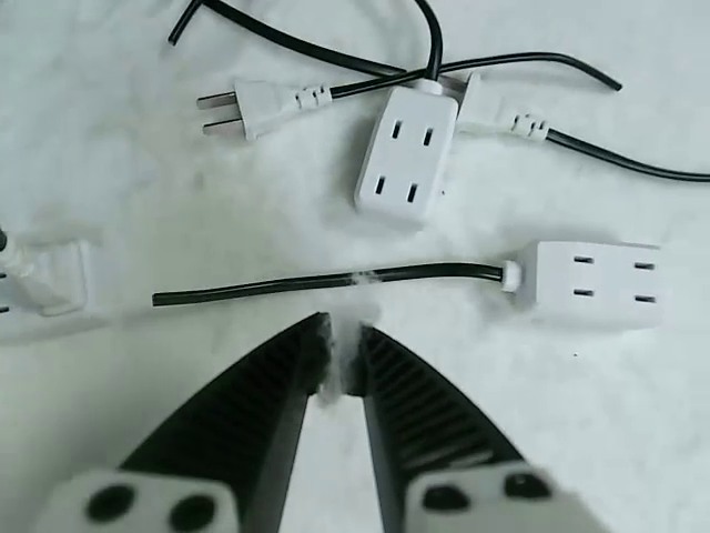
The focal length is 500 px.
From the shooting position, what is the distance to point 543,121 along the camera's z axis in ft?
0.668

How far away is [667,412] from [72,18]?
11.37 inches

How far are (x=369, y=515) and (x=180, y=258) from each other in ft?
0.383

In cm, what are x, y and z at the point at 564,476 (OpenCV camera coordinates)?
(7.2, 7.5, 18.1)

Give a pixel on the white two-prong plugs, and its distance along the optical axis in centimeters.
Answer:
[261, 108], 20.0 centimeters

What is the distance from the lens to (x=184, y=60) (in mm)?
212

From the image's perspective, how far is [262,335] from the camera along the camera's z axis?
0.187 meters

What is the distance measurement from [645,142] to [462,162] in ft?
0.260

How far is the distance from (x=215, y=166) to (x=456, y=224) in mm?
100

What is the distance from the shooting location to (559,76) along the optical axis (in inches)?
8.59

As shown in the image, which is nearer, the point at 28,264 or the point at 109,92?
the point at 28,264

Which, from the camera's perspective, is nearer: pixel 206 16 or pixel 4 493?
pixel 4 493

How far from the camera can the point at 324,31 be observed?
0.218 meters

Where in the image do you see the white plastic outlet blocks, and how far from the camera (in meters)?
(405, 153), 0.182 meters

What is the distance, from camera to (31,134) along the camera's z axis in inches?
7.92

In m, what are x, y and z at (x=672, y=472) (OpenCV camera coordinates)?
(0.112, 0.075, 0.183)

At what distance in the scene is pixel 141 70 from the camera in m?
0.210

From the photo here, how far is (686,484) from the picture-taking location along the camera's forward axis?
0.597ft
